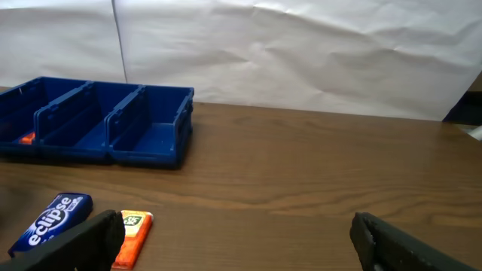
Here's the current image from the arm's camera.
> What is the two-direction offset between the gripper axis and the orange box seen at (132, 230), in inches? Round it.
left by 5 inches, down by 5 inches
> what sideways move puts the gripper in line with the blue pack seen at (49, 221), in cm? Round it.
left by 20 centimetres
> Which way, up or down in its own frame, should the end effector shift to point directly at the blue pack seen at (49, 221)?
down
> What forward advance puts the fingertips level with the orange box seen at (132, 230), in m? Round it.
~0.11 metres
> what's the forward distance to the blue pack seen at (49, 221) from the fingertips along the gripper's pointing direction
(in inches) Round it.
~4 inches
